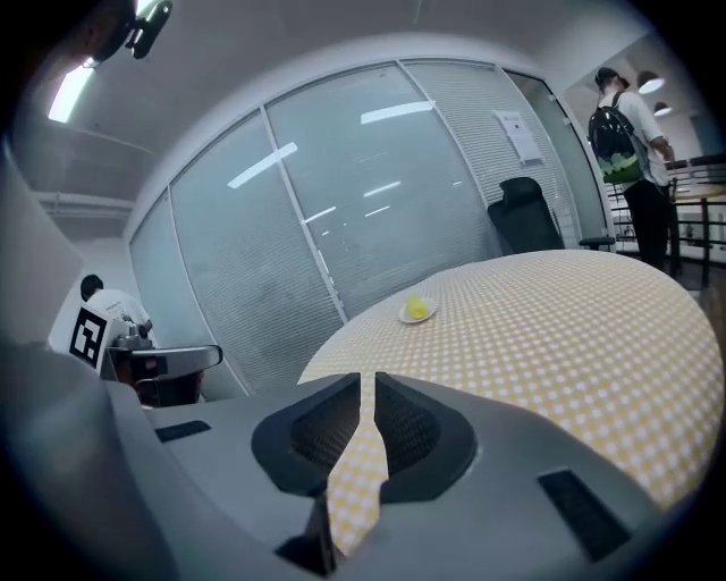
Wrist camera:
Prompt: Say which is nearer to the lens: pixel 302,335 or pixel 465,305.
A: pixel 465,305 B: pixel 302,335
Response: A: pixel 465,305

Prompt: How much extra distance from the camera does pixel 478,338 have compared with pixel 473,361?
A: 3.0 inches B: 1.7 inches
Response: B: 1.7 inches

Prompt: Is pixel 264,370 at less than 20 inches from the camera?
A: No B: Yes
Response: A: No

Prompt: How far does the camera sit from pixel 238,243?
A: 79.5 inches B: 38.0 inches
Response: B: 38.0 inches

Prompt: For this image, determine the depth of pixel 397,316.
A: 82.3 inches B: 11.8 inches C: 22.5 inches D: 43.1 inches
Response: C: 22.5 inches

Prompt: Measure the straight-line distance from pixel 264,370 to pixel 478,338.
A: 14.1 inches B: 34.6 inches C: 54.2 inches D: 22.0 inches
Response: C: 54.2 inches

